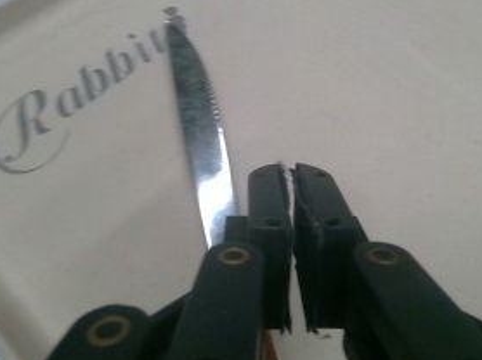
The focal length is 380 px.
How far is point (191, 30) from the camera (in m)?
0.173
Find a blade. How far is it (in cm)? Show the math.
Position in the image: (198, 123)
Edge pixels: (182, 128), (218, 121)
Apparent span = √((218 − 182)² + (128 − 121)²) = 37 px
Actual span ≈ 1.5 cm
Depth = focal length × actual span ÷ apparent span = 380 × 1.5 ÷ 37 = 15.4 cm
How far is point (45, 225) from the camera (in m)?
0.133
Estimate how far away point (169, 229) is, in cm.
13.6
